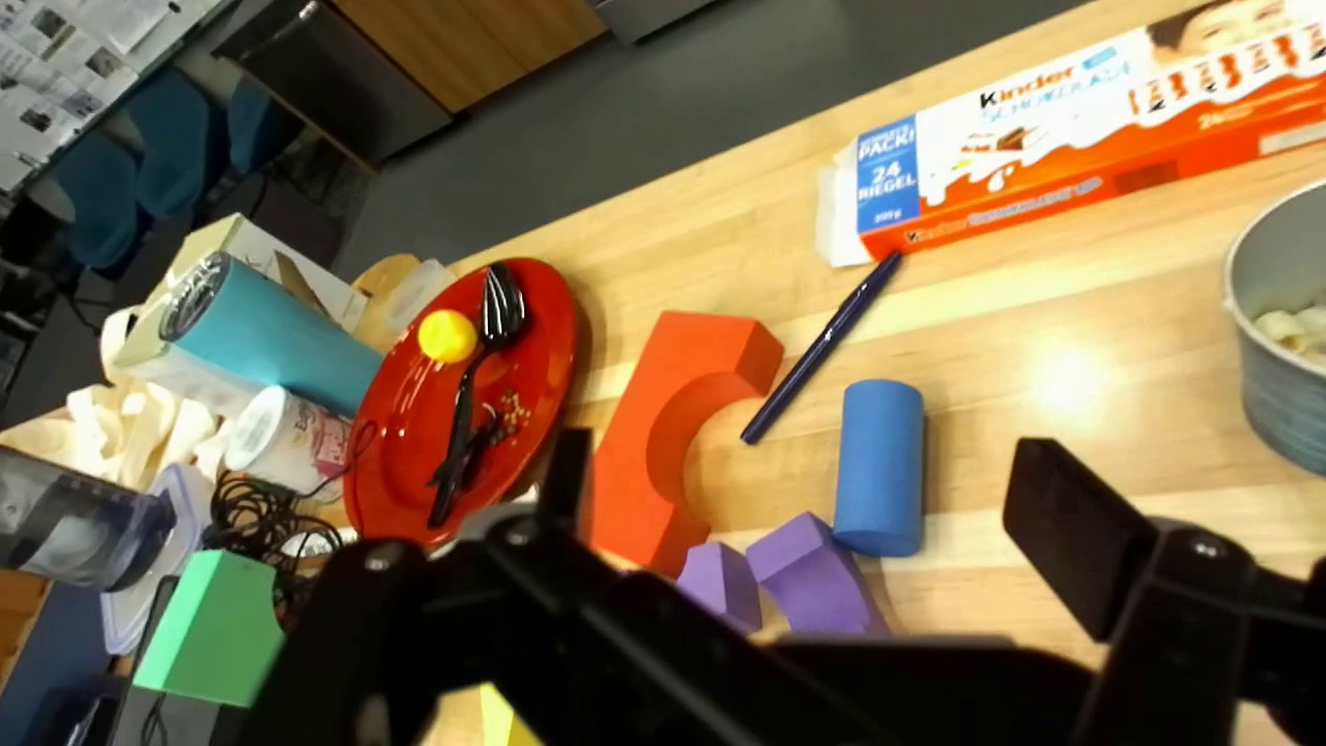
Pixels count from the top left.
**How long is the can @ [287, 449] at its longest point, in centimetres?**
10.4 centimeters, roughly.

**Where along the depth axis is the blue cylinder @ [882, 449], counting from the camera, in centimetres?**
Maybe 34.7 centimeters.

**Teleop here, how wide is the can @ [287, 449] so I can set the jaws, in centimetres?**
Around 7.3 centimeters, I'd say.

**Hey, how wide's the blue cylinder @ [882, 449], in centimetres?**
I'd say 3.7 centimeters.

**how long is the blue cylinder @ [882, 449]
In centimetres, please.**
It's about 8.2 centimeters long.

